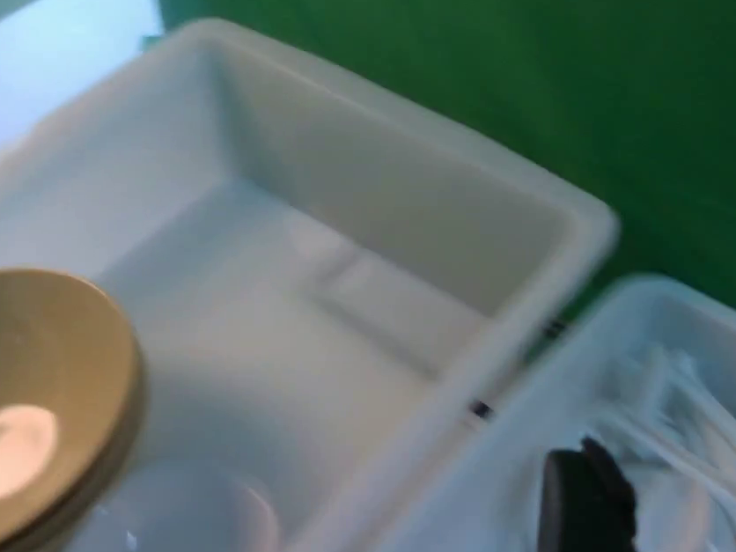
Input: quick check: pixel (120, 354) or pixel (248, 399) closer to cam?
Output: pixel (120, 354)
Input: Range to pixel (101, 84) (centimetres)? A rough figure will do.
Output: approx. 65 cm
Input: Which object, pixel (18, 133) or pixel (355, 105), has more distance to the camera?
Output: pixel (18, 133)
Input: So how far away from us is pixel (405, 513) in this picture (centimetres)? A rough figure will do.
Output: approx. 45 cm
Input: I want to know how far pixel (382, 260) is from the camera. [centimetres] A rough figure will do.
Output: approx. 69 cm
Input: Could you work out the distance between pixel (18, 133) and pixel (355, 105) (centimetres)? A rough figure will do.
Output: approx. 42 cm
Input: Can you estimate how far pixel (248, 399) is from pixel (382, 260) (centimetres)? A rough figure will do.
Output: approx. 17 cm
